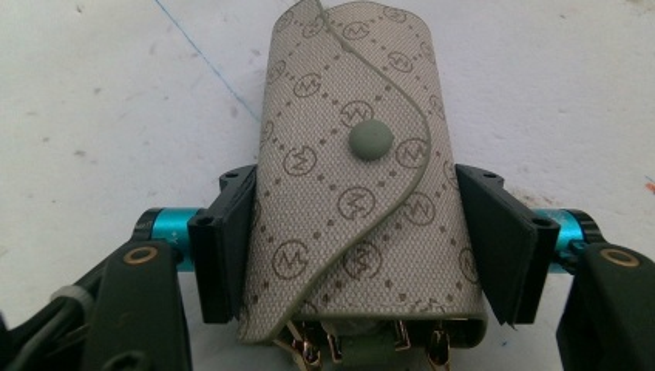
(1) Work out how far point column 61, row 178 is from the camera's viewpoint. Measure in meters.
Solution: 0.114 m
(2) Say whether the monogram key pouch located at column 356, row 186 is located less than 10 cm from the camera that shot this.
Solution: Yep
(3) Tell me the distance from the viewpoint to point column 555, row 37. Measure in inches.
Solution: 5.7 in
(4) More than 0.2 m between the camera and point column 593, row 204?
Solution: Nope
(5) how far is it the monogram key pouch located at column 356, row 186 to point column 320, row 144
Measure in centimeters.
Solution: 1.3 cm
